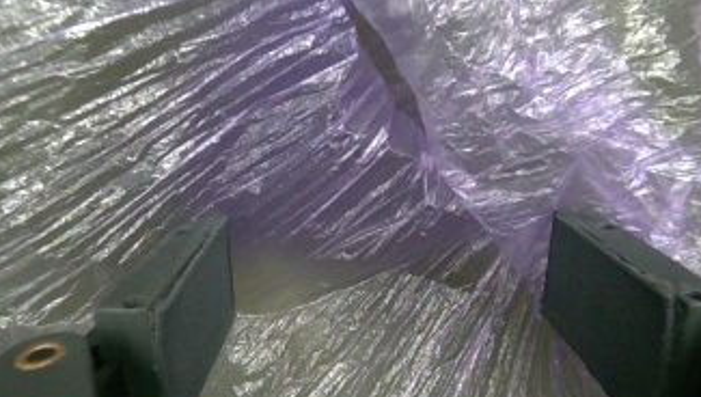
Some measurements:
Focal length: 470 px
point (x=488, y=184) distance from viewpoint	5 inches.
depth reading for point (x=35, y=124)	4 inches.
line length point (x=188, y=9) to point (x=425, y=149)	3 inches.
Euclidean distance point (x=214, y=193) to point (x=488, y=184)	3 inches.
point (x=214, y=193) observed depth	4 inches.
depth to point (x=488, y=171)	5 inches.
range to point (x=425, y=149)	5 inches.
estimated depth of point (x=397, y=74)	5 inches.
